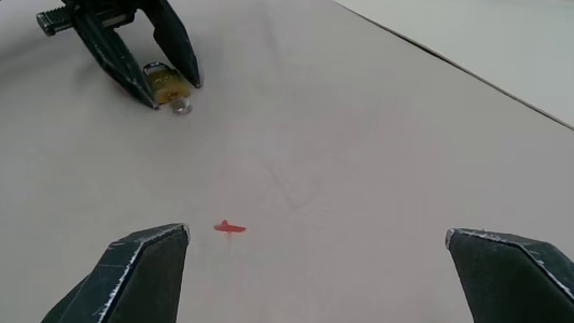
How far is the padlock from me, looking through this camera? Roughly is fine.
28 centimeters
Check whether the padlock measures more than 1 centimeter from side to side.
yes
